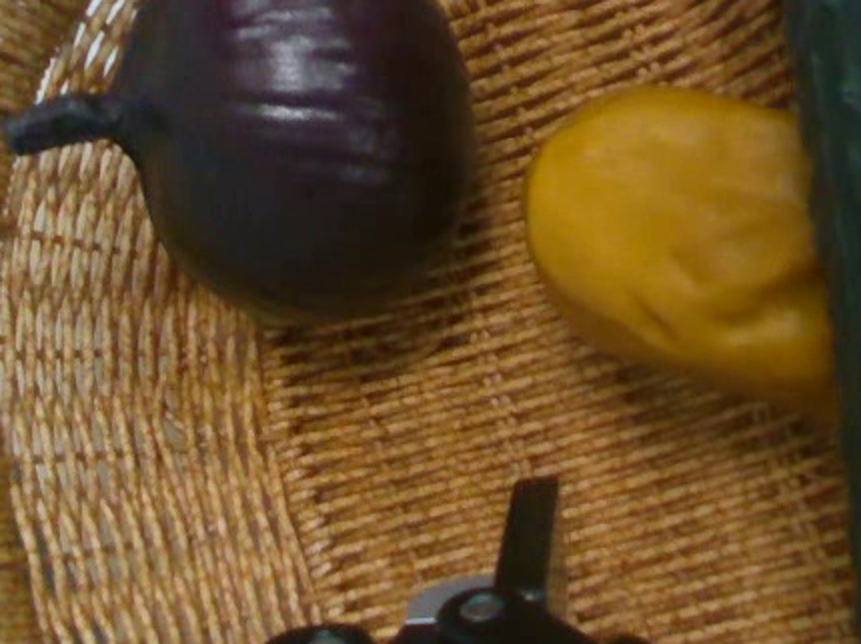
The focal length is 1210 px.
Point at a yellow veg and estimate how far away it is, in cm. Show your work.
Location: (671, 251)
Edges: (679, 89), (679, 371)
Size in pixels = 371 - 89 = 282 px
Real size: about 5.1 cm
Depth = focal length * real size / size in pixels = 1210 * 5.1 / 282 = 21.9 cm
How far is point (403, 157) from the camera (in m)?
0.237
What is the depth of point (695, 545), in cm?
26.0
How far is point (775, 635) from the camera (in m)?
0.253
